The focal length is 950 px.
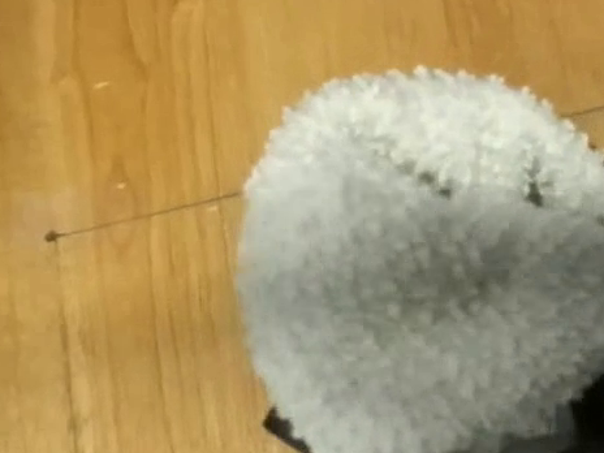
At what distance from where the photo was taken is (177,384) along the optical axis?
1.101 ft

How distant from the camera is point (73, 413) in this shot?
13.57 inches

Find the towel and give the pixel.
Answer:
(421, 296)

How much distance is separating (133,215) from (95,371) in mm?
56

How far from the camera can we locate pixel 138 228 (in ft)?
1.154

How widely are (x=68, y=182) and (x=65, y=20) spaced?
6.2cm

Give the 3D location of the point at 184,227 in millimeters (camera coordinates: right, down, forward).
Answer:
(-40, 1, 347)

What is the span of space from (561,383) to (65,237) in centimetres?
24.8

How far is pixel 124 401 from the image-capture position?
34.0 centimetres

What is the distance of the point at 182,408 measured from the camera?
33.3 centimetres

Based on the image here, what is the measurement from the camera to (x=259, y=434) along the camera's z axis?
323mm

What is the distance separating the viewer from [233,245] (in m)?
0.339

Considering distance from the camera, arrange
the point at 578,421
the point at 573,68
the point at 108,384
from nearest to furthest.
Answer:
the point at 578,421, the point at 573,68, the point at 108,384

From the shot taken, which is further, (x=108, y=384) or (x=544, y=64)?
(x=108, y=384)

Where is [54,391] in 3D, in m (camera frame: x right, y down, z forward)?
(-0.085, 0.058, 0.349)

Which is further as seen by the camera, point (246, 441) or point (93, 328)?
point (93, 328)

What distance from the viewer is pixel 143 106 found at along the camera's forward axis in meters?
0.361

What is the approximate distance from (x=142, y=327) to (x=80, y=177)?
0.061 m
